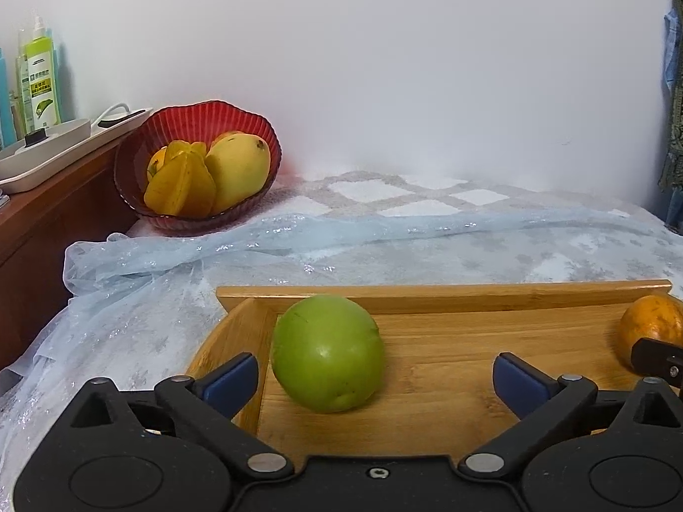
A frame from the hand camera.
Does the mango fail to be nearer the camera than the green apple?
Yes
If the picture were reflected across its vertical centre line, is the starfruit then to the left or right of the green apple?
Right
